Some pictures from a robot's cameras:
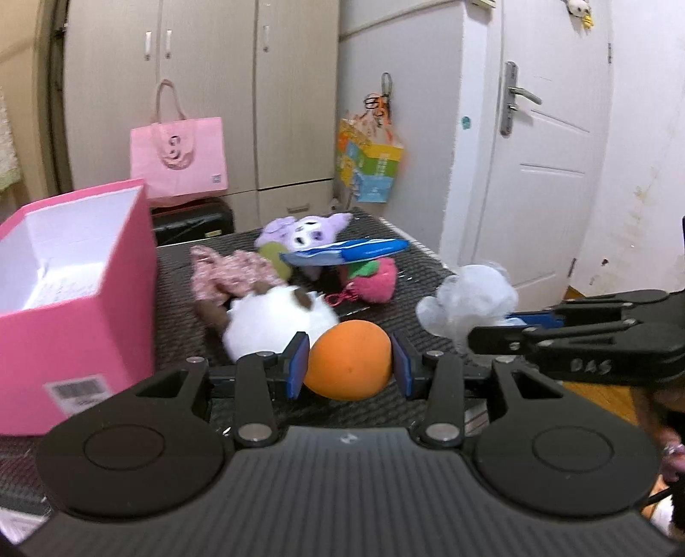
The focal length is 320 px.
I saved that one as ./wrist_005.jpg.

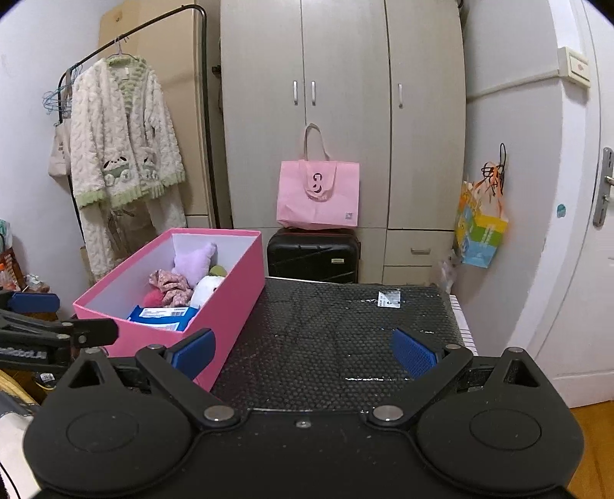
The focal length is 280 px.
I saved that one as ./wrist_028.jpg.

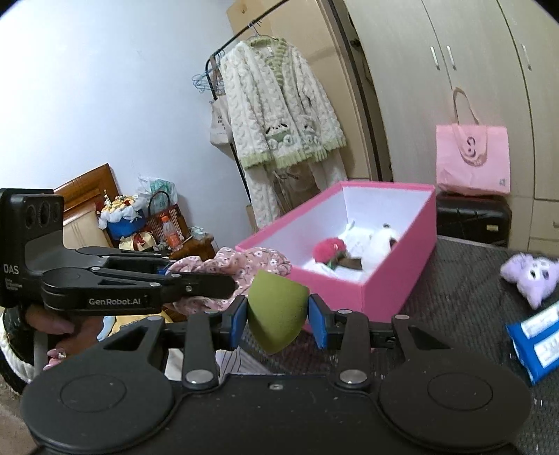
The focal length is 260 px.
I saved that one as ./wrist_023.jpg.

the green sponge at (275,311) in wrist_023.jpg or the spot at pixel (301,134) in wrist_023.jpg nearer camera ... the green sponge at (275,311) in wrist_023.jpg
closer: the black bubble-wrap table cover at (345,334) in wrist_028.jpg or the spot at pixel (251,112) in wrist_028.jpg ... the black bubble-wrap table cover at (345,334) in wrist_028.jpg
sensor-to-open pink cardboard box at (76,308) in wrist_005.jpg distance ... 4.8 inches
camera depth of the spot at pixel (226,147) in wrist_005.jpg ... 40.2 inches
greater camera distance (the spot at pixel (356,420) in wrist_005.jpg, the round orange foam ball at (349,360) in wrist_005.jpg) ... the spot at pixel (356,420) in wrist_005.jpg
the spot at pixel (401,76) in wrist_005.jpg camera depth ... 32.5 inches
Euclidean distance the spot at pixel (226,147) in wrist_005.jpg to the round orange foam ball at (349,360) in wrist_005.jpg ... 43.3 inches
